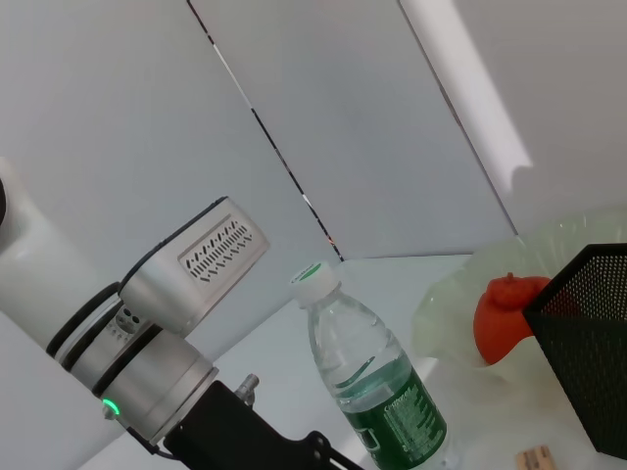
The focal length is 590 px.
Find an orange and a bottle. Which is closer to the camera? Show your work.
Orange: at (508, 313), depth ≈ 47.4 cm
Bottle: at (377, 391), depth ≈ 39.4 cm
Compare the depths: 39.4 < 47.4
Closer to the camera: bottle
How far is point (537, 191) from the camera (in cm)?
62.4
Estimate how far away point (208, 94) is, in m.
0.935
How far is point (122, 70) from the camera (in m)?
0.879
